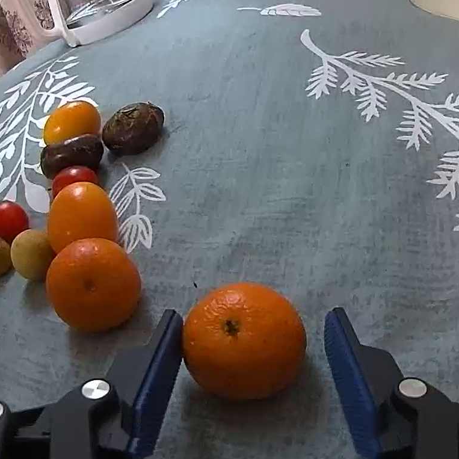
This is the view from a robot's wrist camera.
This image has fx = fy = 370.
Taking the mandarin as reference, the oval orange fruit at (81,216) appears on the left side in the photo.
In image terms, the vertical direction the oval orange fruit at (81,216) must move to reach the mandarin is down.
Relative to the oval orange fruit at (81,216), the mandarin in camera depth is closer.
